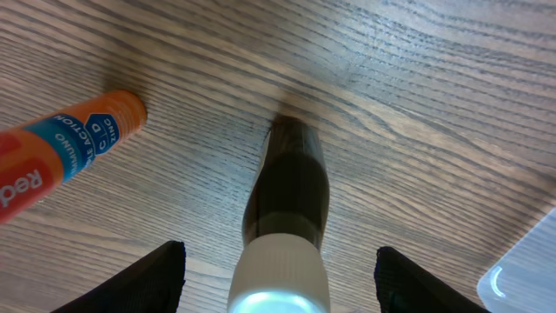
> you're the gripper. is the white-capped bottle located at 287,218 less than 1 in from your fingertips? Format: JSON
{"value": true}
